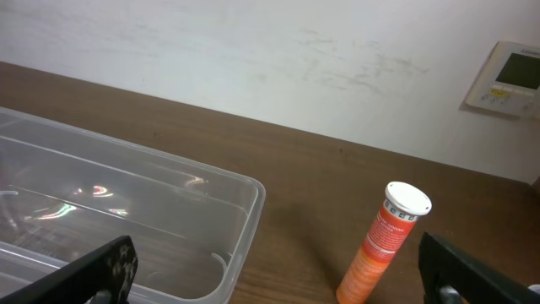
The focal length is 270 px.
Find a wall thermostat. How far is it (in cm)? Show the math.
Pixel: (508, 78)
Opposite edges: (500, 111), (515, 43)
Size in the image = sqrt((515 - 500)**2 + (111 - 43)**2) = 70 px
Physical size ~ 12.6 cm
Depth = focal length * physical size / size in the image = 270 * 12.6 / 70 = 48.6 cm
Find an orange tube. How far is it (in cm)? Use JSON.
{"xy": [384, 246], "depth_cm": 22.3}
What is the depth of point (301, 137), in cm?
60.0
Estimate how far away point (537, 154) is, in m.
0.571
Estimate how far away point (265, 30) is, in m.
0.539
